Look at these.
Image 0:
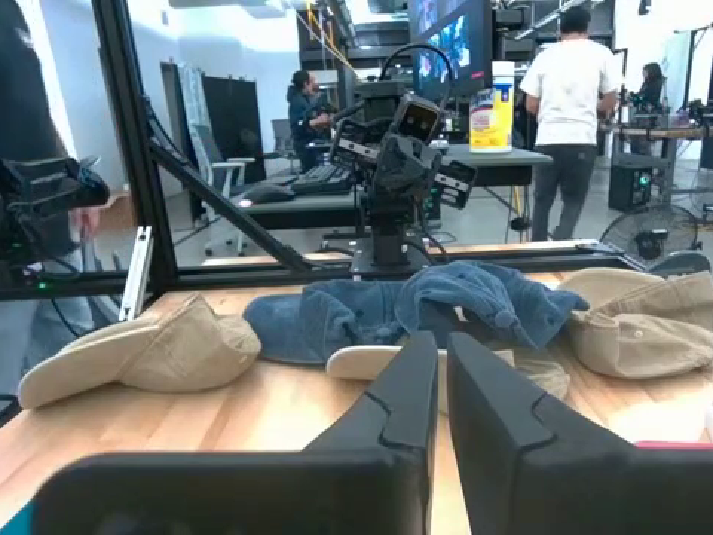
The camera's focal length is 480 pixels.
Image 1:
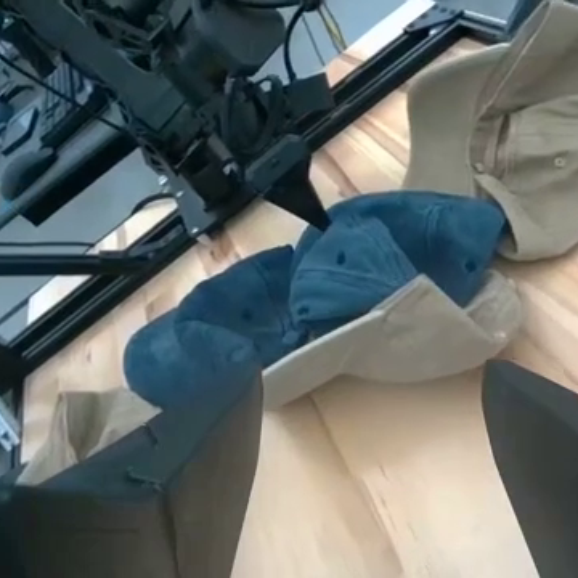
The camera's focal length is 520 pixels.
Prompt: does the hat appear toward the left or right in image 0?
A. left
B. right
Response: A

